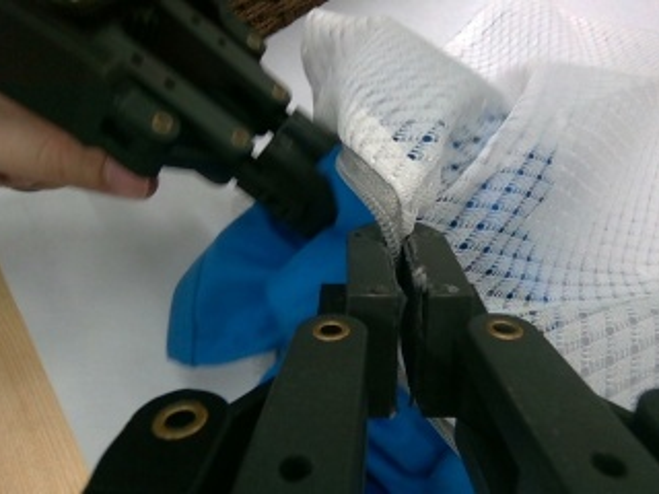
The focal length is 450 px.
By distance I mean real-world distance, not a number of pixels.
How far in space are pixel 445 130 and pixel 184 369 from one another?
0.163 meters

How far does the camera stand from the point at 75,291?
0.255 m

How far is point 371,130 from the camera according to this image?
125mm

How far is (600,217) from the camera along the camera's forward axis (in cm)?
19.9

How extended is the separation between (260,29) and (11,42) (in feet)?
0.792

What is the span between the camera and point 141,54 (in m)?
0.128

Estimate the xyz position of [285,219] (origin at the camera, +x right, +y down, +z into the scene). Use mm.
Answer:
(-15, -9, 153)

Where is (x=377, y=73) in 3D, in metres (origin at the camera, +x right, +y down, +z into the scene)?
(0.016, -0.057, 0.145)

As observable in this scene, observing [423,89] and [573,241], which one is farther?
[573,241]

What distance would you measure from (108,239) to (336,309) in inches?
8.89

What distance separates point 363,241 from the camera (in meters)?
0.100

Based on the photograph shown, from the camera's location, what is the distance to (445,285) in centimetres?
8.0

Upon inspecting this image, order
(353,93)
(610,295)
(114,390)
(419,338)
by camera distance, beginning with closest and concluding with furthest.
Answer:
(419,338), (353,93), (610,295), (114,390)

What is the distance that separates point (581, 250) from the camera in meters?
0.193

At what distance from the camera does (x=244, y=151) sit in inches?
5.42

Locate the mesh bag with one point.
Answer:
(590, 206)

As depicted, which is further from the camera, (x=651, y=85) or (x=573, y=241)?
(x=651, y=85)
